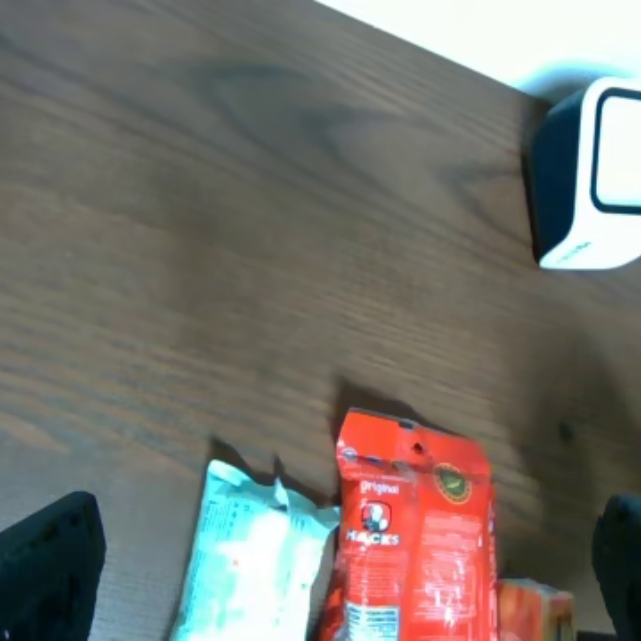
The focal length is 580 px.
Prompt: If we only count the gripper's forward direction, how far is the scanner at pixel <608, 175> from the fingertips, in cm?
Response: roughly 33.0 centimeters

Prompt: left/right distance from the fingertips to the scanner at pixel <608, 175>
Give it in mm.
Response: right by 182 millimeters

